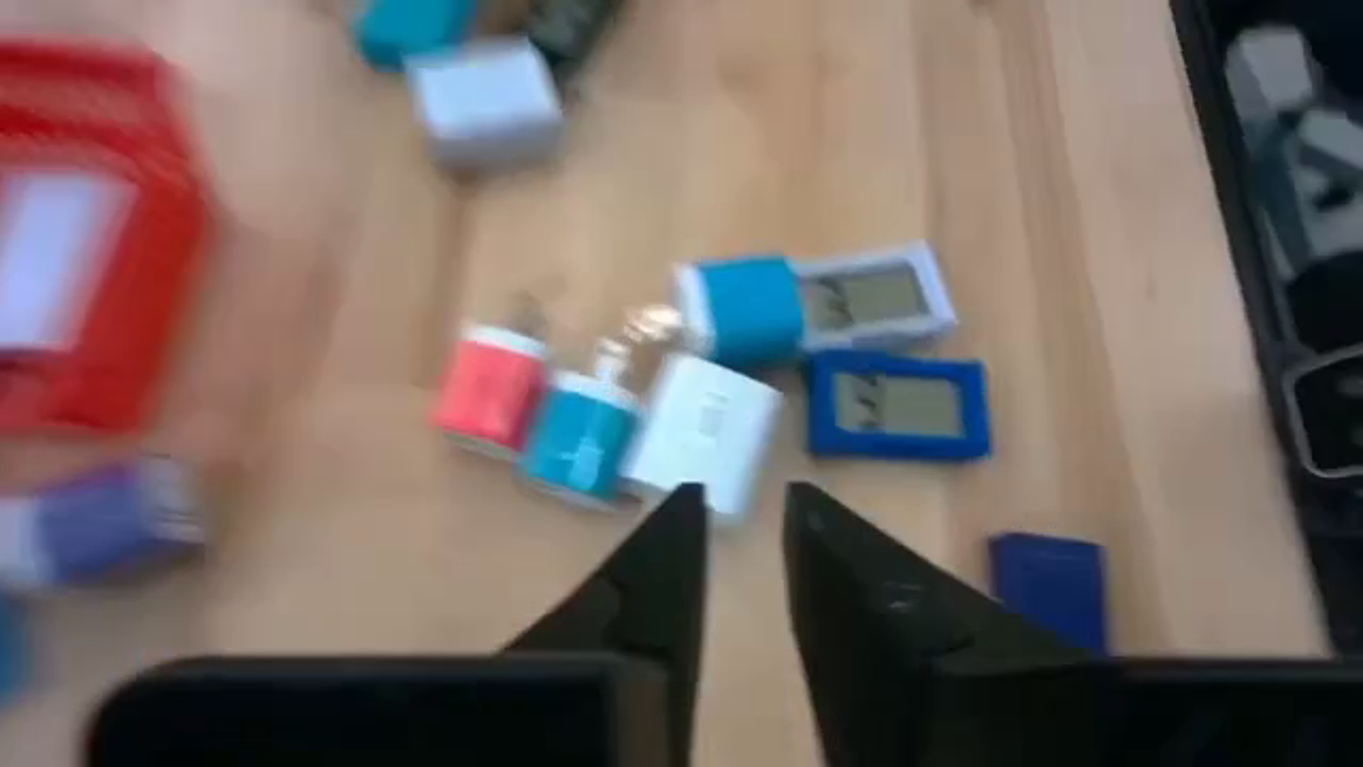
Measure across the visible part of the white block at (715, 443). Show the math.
Physical size: about 3.8 cm
Opposite edges: (644, 415), (761, 462)
Size in the image = sqrt((761 - 644)^2 + (462 - 415)^2) = 126 px
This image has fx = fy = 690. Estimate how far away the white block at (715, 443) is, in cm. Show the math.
Depth = focal length * physical size / size in the image = 690 * 3.8 / 126 = 20.8 cm
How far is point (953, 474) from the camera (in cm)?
24.6
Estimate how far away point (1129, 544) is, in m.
0.246
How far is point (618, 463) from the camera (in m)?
0.206
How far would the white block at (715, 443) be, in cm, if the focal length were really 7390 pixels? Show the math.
Depth = focal length * physical size / size in the image = 7390 * 3.8 / 126 = 222.9 cm
